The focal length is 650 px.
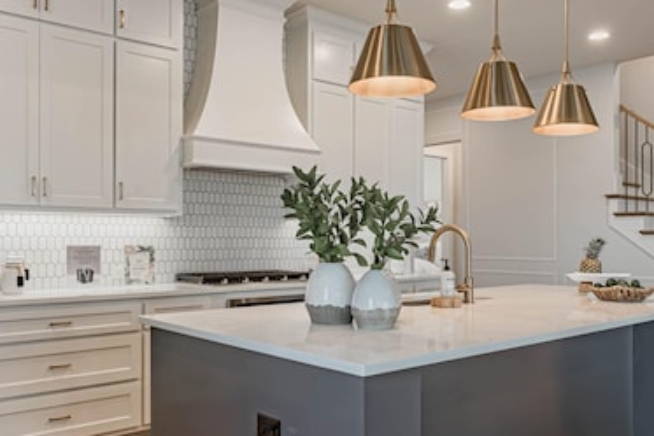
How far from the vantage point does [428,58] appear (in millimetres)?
5970

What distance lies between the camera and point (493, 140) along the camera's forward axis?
7139 millimetres

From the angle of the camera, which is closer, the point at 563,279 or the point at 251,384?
the point at 251,384

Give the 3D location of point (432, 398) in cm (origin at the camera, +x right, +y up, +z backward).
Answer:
(39, -67, -239)

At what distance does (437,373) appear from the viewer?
2424mm

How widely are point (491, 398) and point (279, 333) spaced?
3.67 ft

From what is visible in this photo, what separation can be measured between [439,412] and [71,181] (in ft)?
8.14

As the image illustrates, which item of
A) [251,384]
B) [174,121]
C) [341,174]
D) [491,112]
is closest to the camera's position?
[251,384]

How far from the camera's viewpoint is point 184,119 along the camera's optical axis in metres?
4.39

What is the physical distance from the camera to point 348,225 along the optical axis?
7.28 ft

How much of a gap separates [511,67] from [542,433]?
166cm

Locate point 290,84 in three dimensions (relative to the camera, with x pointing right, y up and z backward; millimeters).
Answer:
(-275, 1011, -4980)

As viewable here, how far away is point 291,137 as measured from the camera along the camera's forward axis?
14.9 feet

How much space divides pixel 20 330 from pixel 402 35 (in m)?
2.34

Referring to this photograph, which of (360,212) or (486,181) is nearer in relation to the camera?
(360,212)

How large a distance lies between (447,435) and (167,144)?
2.58 meters

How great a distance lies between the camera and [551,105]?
3228 millimetres

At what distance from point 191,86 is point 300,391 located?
10.3 ft

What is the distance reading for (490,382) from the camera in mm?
2638

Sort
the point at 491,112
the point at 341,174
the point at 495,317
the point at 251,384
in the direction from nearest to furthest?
the point at 251,384, the point at 495,317, the point at 491,112, the point at 341,174

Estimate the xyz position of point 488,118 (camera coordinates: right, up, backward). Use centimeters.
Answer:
(79, 49, -316)

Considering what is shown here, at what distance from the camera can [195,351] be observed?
221 cm

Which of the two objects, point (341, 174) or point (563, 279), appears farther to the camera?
point (563, 279)
